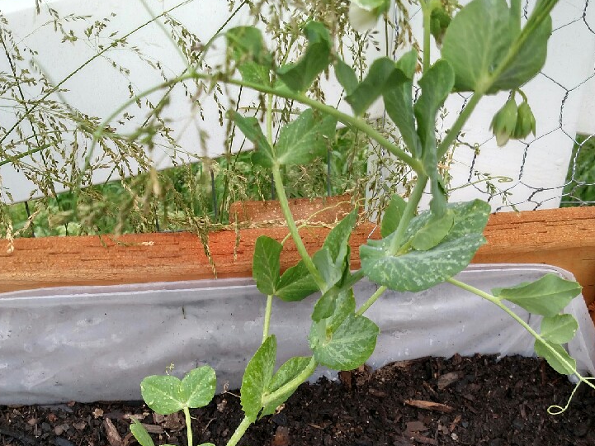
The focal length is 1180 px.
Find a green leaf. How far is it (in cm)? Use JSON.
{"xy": [430, 259], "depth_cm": 52.5}
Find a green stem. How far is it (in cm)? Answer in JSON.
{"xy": [541, 340], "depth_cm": 60.0}
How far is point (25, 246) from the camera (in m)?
0.681
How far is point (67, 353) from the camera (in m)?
0.688
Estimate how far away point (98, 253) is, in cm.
67.8
